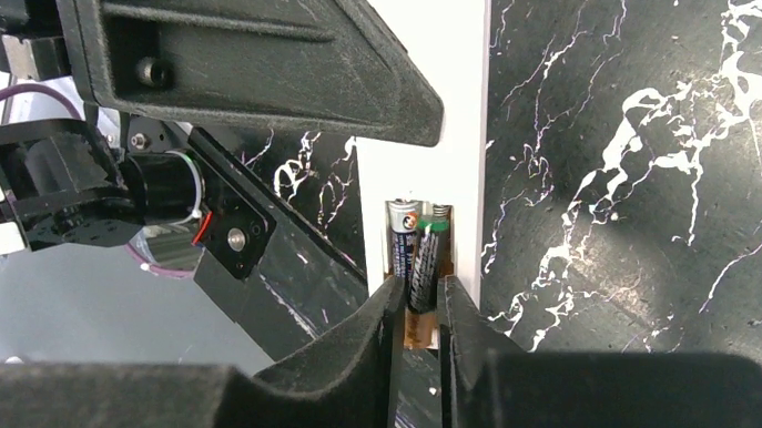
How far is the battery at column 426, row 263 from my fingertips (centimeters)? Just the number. 1.0
